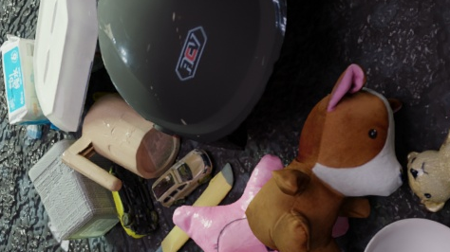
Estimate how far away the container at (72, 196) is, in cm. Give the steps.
Endpoints: (60, 140), (100, 236)
Actual size: about 14.3 cm
Size in pixels = sqrt((100 - 60)^2 + (236 - 140)^2) = 104 px
Focal length: about 870 px
Depth = focal length * actual size / size in pixels = 870 * 14.3 / 104 = 119.6 cm
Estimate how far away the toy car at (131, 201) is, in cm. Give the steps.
Endpoints: (118, 165), (139, 238)
Actual size: about 10.1 cm
Size in pixels = sqrt((139 - 118)^2 + (238 - 165)^2) = 76 px
Depth = focal length * actual size / size in pixels = 870 * 10.1 / 76 = 115.6 cm
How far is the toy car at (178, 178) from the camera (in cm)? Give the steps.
Endpoints: (156, 201), (210, 156)
Actual size: about 8.8 cm
Size in pixels = sqrt((210 - 156)^2 + (201 - 156)^2) = 70 px
Depth = focal length * actual size / size in pixels = 870 * 8.8 / 70 = 109.4 cm
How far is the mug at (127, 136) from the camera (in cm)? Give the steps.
Endpoints: (86, 113), (167, 170)
Actual size: about 12.8 cm
Size in pixels = sqrt((167 - 86)^2 + (170 - 113)^2) = 99 px
Depth = focal length * actual size / size in pixels = 870 * 12.8 / 99 = 112.5 cm
